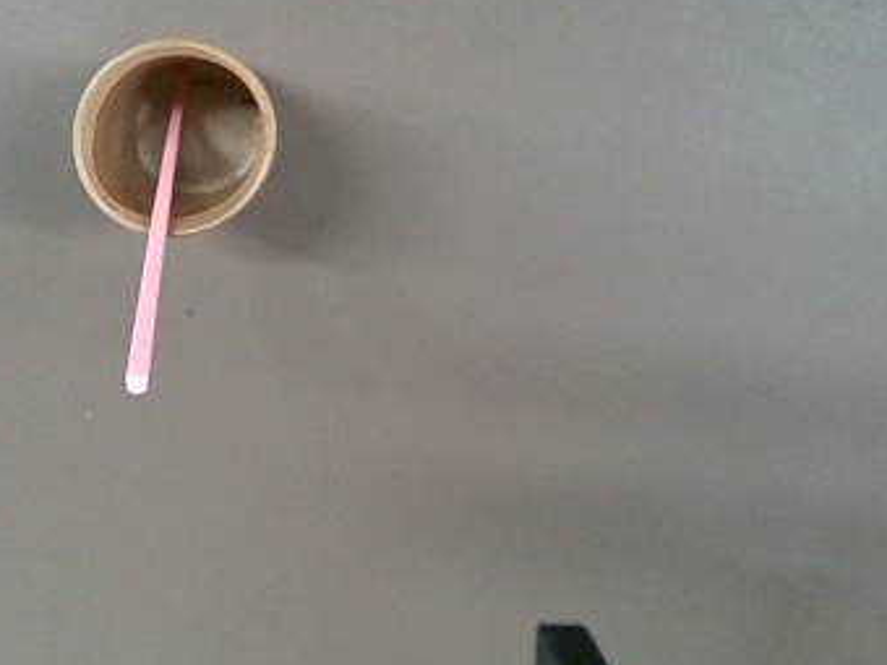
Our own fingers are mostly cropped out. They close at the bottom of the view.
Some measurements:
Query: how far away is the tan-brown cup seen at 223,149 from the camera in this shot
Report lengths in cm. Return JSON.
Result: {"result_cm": 52.9}
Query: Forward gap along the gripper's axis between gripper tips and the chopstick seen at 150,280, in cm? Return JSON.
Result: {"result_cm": 22.3}
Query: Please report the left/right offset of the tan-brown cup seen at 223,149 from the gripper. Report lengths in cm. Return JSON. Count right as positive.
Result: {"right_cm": -3.3}
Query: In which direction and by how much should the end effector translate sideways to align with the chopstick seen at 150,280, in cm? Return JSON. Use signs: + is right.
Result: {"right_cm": -4.9}
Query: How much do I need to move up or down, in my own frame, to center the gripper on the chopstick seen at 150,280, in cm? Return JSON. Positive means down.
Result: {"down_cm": -3.4}
